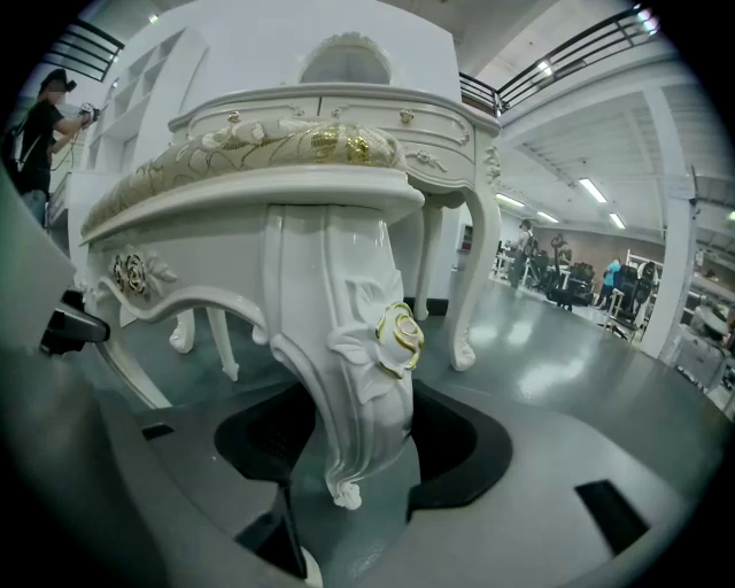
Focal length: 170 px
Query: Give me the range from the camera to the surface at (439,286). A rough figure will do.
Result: The camera is 84 cm from the surface at (439,286).
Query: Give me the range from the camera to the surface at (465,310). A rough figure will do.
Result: The camera is 43 cm from the surface at (465,310).
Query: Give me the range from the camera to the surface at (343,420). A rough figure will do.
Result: The camera is 6 cm from the surface at (343,420).
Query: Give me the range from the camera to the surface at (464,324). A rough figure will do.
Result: The camera is 44 cm from the surface at (464,324).
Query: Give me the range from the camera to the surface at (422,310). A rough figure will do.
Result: The camera is 77 cm from the surface at (422,310).
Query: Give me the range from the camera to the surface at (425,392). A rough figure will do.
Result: The camera is 6 cm from the surface at (425,392).
